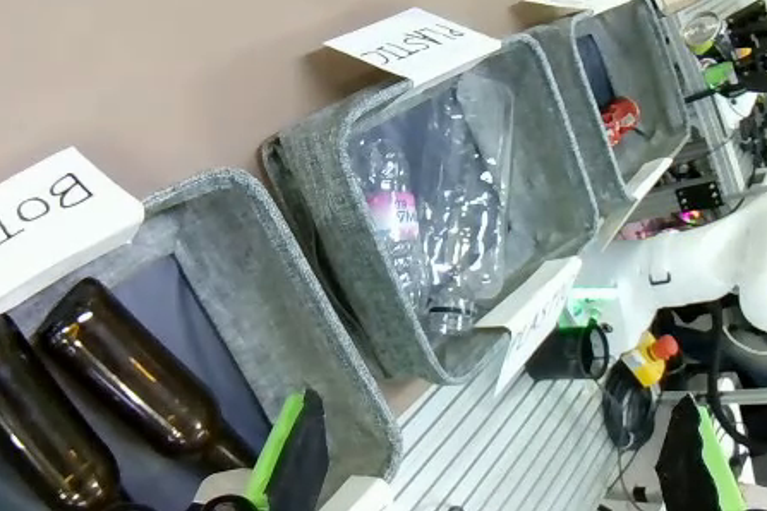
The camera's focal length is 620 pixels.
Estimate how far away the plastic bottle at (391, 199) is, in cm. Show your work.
Physical span ≈ 15.5 cm
Opposite edges: (375, 135), (418, 307)
Span in pixels = √((418 − 375)² + (307 − 135)²) = 177 px
Distance from the camera = focal length × physical span / span in pixels = 620 × 15.5 / 177 = 54.3 cm
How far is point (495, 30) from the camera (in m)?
0.700
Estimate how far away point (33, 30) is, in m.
0.333
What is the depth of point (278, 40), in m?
0.482
